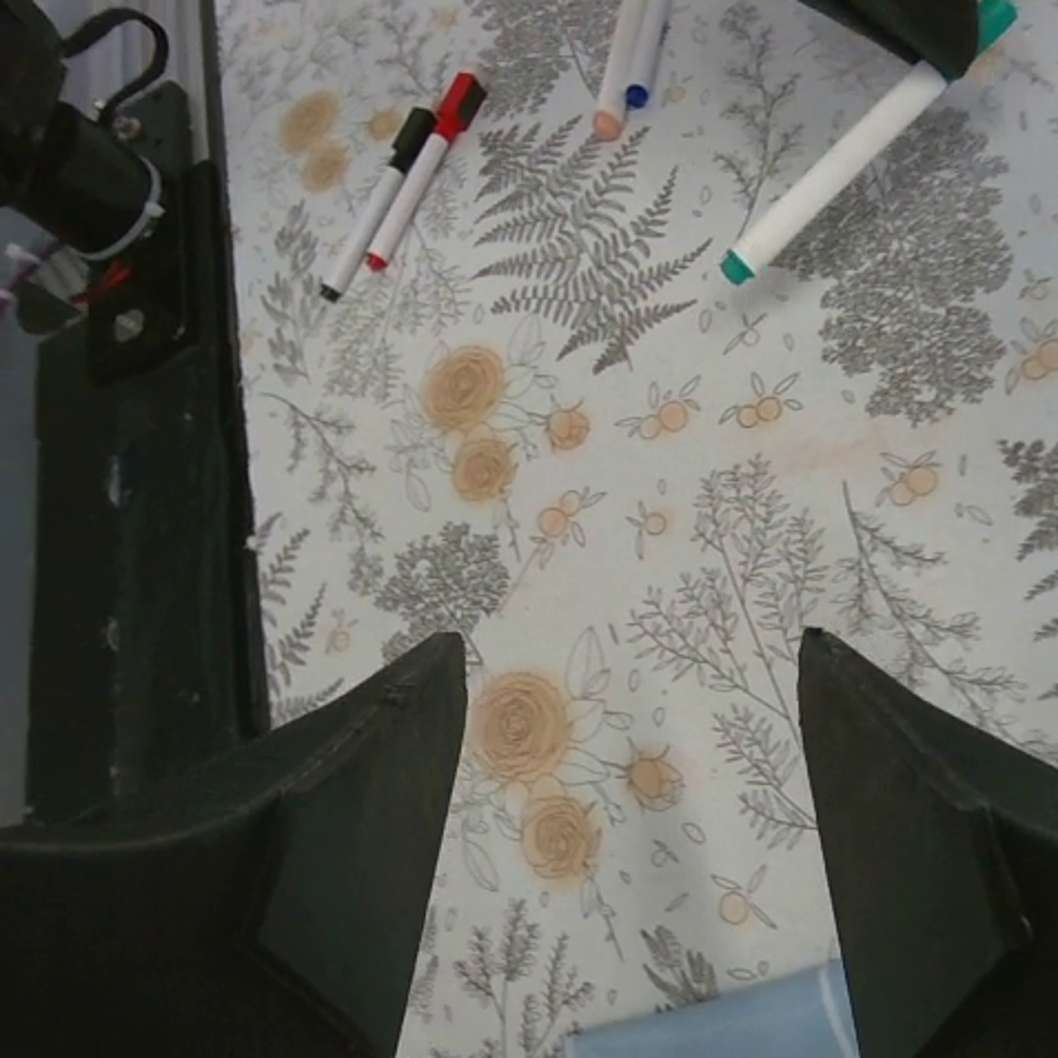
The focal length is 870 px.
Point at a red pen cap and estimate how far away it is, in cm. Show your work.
Pixel: (464, 98)
Opposite edges: (442, 136), (476, 77)
Size in the image = √((476 − 442)² + (136 − 77)²) = 68 px
True size ≈ 3.3 cm
Distance = focal length × true size ÷ size in the image = 870 × 3.3 ÷ 68 = 42.2 cm
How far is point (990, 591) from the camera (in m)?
0.270
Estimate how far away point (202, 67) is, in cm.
52.3
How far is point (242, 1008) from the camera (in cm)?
6.9
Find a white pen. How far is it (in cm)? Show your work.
Pixel: (420, 123)
Opposite edges: (326, 297), (427, 110)
Size in the image = √((427 − 326)² + (297 − 110)²) = 213 px
True size ≈ 10.3 cm
Distance = focal length × true size ÷ size in the image = 870 × 10.3 ÷ 213 = 42.1 cm
